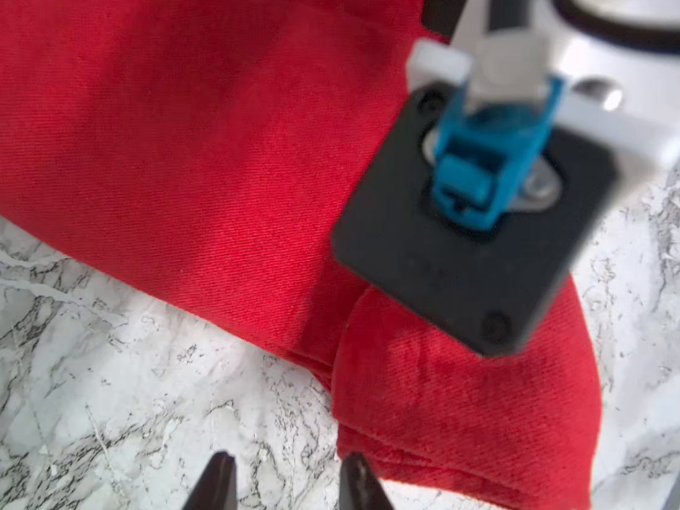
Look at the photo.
* **the red cloth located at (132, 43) relative to gripper:** left: 2.5 in, then up: 3.2 in, then forward: 5.0 in
